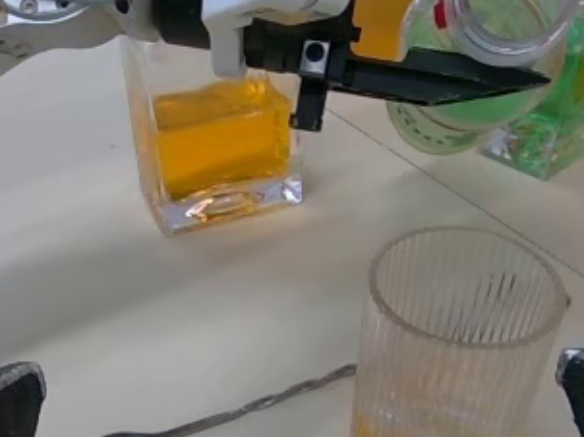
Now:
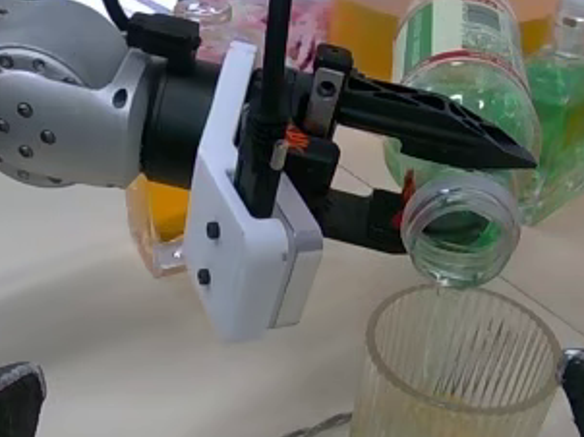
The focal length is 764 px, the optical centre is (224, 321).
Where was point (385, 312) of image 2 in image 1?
[388, 255]
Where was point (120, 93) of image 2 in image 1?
moved
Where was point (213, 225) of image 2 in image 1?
moved
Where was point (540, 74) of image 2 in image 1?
hidden
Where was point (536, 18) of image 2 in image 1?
out of view
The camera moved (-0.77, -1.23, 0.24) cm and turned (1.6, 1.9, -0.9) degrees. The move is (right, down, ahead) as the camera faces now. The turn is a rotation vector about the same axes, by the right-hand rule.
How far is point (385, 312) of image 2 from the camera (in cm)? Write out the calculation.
In image 1: (388, 255)
Lens distortion: small
Without the rotation = (388, 255) rotated by (-1.6, -1.9, 0.9) degrees = (362, 279)
Shift in y = 279 - 312 = -33 px
Pixels from centre = 279 - 321 = -42 px
Depth = (focal length * move down - pixels from centre * move ahead) / shift = (764 * (-1.23) - (-42) * 0.24) / (-33) = (-939.72 - (-10.08)) / (-33) = -929.64 / (-33) = 28.2 cm
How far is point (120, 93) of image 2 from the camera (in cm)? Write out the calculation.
In image 1: it moved, so can't triangulate
Depth by eye ~ 26.5 cm
